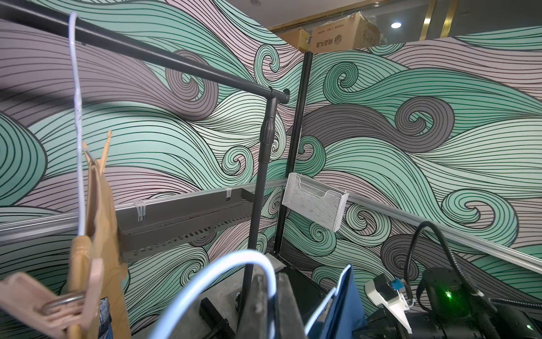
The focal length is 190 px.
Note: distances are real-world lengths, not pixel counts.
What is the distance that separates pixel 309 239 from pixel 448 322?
24.74 inches

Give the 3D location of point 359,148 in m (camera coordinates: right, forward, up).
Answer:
(0.366, 0.755, 0.092)

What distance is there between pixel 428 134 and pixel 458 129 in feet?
0.223

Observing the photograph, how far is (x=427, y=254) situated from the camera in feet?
2.105

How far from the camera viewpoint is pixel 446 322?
0.329 metres

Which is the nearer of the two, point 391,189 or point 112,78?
point 112,78

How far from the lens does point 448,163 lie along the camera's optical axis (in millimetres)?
586

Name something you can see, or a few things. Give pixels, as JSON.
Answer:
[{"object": "white hanger", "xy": [235, 256]}]

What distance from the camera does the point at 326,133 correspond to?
2.758 ft

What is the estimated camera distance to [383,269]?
733mm

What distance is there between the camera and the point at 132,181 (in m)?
0.496

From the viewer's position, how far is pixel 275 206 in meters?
0.986

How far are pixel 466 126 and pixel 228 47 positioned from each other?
2.438 feet

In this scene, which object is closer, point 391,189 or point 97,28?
point 97,28

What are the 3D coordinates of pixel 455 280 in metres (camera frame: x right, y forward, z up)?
(0.333, 0.335, -0.177)

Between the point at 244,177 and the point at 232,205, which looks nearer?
the point at 232,205

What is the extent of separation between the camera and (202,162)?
0.625m

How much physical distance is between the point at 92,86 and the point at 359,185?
0.851 metres
